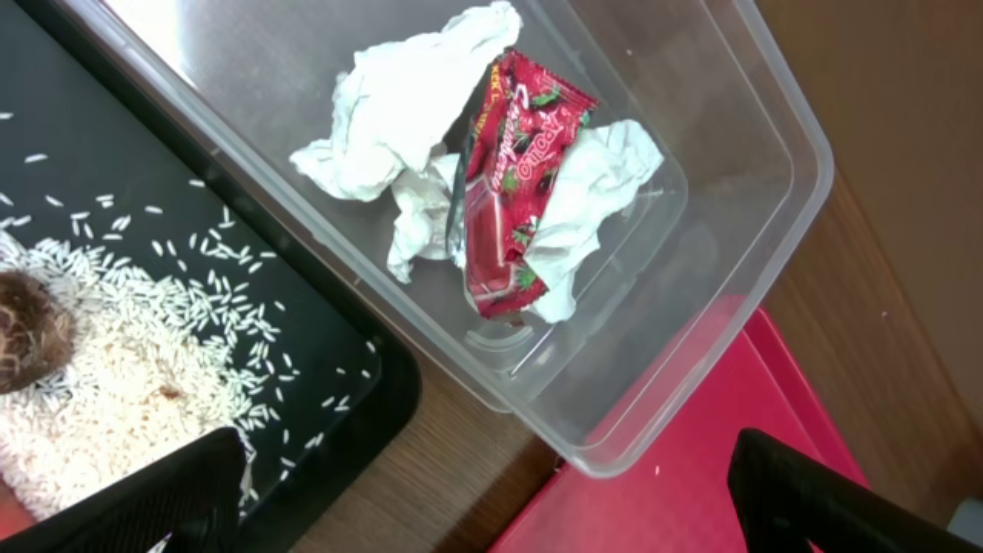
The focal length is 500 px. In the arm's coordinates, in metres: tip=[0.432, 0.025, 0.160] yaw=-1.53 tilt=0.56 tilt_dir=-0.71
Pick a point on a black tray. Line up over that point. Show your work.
Black tray: at (120, 148)
Going straight down, the gripper lands at: (356, 327)
Error right in the image ≈ -0.096 m
Error up in the image ≈ 0.081 m
Image right, in the arm's axes = (cos(yaw), sin(yaw)) = (cos(-1.53), sin(-1.53)) = (0.041, -0.999)
Image up, in the arm's axes = (-sin(yaw), cos(yaw)) = (0.999, 0.041)
Move = error right × image right + error up × image up = -0.096 × (0.041, -0.999) + 0.081 × (0.999, 0.041) = (0.077, 0.099) m
Target = tip + move = (0.432, 0.025) + (0.077, 0.099) = (0.509, 0.124) m
Distance to move = √(0.077² + 0.099²) = 0.125 m
Lined up before moving (within 0.02 m)? 0.125 ≥ 0.02, so no
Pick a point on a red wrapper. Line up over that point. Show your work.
Red wrapper: at (533, 114)
Going straight down, the gripper lands at: (356, 327)
Error right in the image ≈ 0.079 m
Error up in the image ≈ 0.105 m
Image right, in the arm's axes = (cos(yaw), sin(yaw)) = (cos(-1.53), sin(-1.53)) = (0.041, -0.999)
Image up, in the arm's axes = (-sin(yaw), cos(yaw)) = (0.999, 0.041)
Move = error right × image right + error up × image up = 0.079 × (0.041, -0.999) + 0.105 × (0.999, 0.041) = (0.108, -0.075) m
Target = tip + move = (0.432, 0.025) + (0.108, -0.075) = (0.540, -0.050) m
Distance to move = √(0.108² + (-0.075)²) = 0.131 m
Lined up before moving (within 0.02 m)? 0.131 ≥ 0.02, so no
